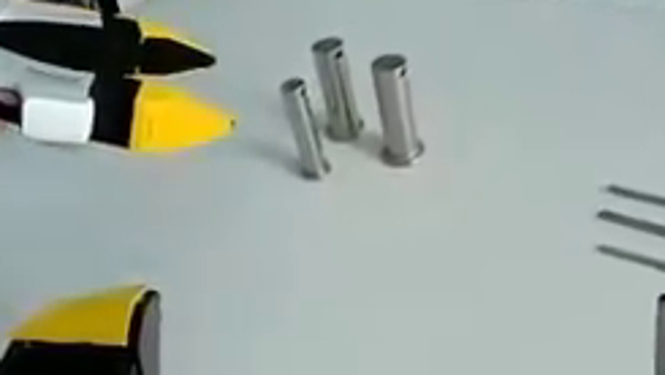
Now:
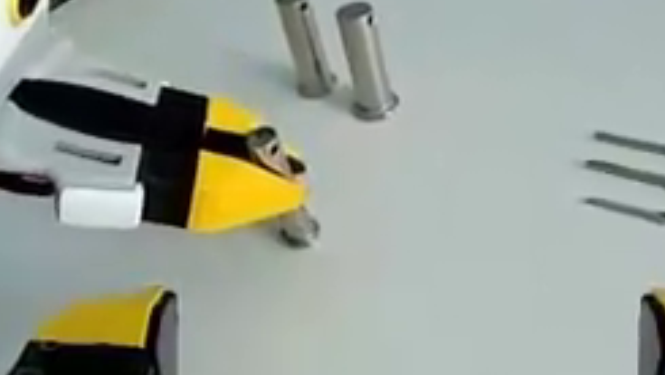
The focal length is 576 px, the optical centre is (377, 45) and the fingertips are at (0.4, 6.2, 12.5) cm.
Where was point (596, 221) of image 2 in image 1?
[607, 268]
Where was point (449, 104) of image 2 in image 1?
[471, 154]
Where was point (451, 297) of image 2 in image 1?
[470, 334]
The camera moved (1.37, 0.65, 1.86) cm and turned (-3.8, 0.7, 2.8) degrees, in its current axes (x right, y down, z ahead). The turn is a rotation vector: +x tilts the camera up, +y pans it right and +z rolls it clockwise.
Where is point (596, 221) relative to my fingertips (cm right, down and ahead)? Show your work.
In image 1: (607, 268)
Lens distortion: too large to triangulate
Estimated depth ≈ 22.8 cm
Right of the camera ≈ 9.5 cm
Down from the camera ≈ 7.6 cm
From the fingertips = (right, down, depth) − fingertips = (9.5, 7.6, 22.8) − (0.4, 6.2, 12.5) = (9.1, 1.4, 10.3) cm
Between the fingers? no
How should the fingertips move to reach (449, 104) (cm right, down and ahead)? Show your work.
In image 1: (471, 154)
Lens distortion: too large to triangulate
Estimated depth ≈ 31.9 cm
Right of the camera = (x − centre x) × depth ÷ focal length = (449 − 377) × 31.9 ÷ 576 = 4.0 cm
Down from the camera = (y − centre y) × depth ÷ focal length = (104 − 45) × 31.9 ÷ 576 = 3.3 cm
From the fingertips = (right, down, depth) − fingertips = (4.0, 3.3, 31.9) − (0.4, 6.2, 12.5) = (3.6, -2.9, 19.4) cm
Between the fingers? no
